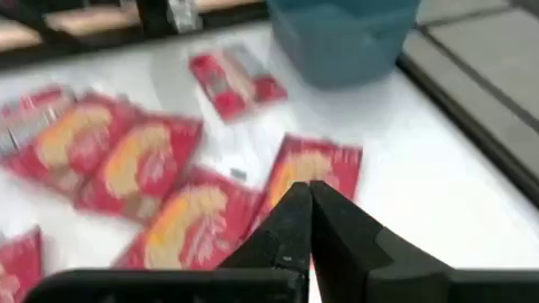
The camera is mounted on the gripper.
For alignment with the popcorn bag seen at (x=127, y=188), is a left correction of the hand required?
=> yep
How far is the popcorn bag seen at (x=127, y=188) from me, looking through this camera? Answer in a sentence.
=> Measured from the camera, the popcorn bag seen at (x=127, y=188) is 42.0 cm away.
